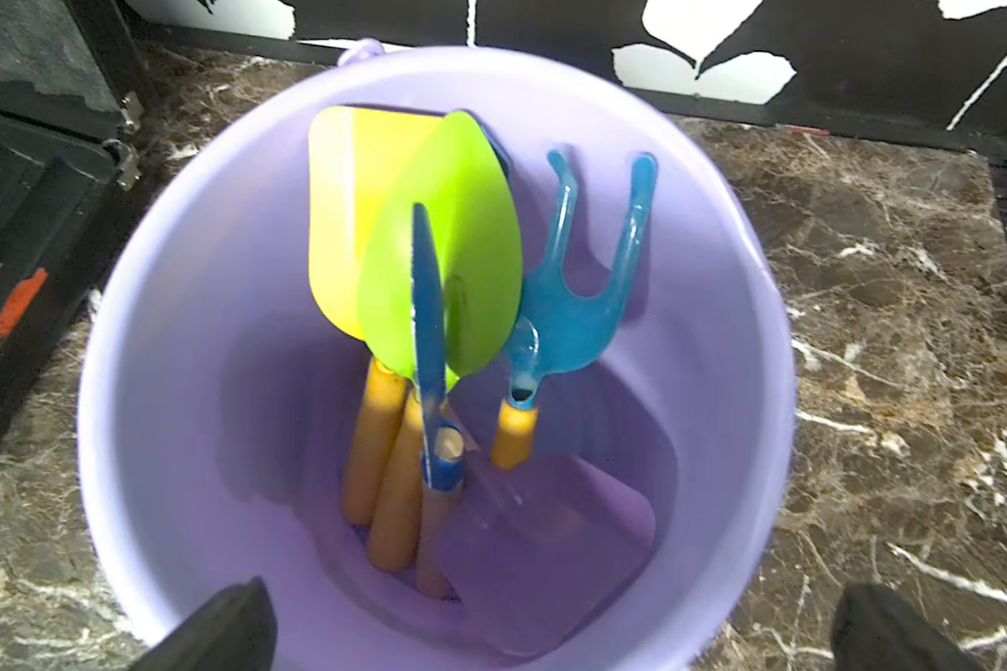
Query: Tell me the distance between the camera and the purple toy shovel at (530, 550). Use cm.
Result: 22.0 cm
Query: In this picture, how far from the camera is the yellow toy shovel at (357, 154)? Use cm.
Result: 21.5 cm
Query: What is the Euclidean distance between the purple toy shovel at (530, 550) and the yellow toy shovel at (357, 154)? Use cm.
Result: 15.3 cm
